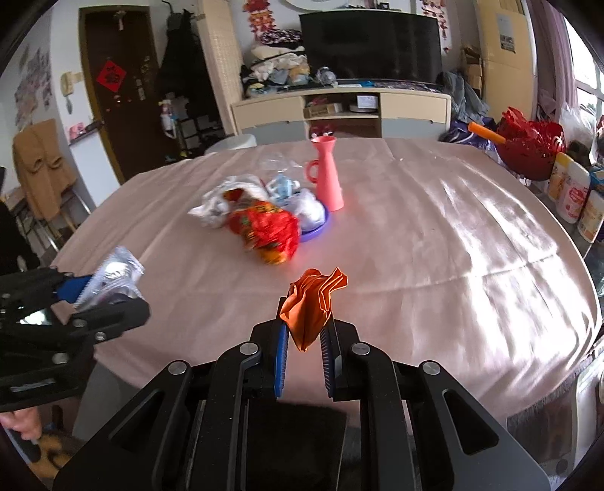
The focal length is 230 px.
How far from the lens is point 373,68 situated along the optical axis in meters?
1.307

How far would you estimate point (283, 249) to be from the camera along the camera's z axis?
20.8cm

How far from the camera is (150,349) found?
0.550ft

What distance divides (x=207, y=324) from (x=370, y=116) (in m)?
1.539

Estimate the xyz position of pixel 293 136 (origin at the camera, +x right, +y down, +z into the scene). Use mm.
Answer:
(-54, -768, 1469)

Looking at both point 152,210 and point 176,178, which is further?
point 176,178

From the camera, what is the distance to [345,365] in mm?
71

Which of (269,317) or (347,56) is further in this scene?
(347,56)

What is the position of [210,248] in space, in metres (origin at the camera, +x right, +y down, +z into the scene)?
(-0.107, 0.000, 0.260)

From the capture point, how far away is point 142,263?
257 millimetres

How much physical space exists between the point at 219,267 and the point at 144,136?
242.5 centimetres

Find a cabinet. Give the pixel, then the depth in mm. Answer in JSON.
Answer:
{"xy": [340, 110], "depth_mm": 1402}

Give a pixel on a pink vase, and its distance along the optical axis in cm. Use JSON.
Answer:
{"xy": [327, 174], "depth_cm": 26.1}

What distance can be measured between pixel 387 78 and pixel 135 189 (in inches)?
70.50

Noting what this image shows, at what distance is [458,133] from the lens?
44.16 inches

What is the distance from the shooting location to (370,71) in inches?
52.20

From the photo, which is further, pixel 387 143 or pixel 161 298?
pixel 387 143

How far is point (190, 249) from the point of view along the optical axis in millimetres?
264

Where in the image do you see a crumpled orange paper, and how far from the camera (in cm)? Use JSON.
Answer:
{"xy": [313, 306], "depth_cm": 10.0}

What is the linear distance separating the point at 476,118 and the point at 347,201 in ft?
5.199

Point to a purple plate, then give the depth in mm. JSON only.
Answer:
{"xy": [315, 232], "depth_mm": 244}

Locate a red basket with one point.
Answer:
(530, 147)
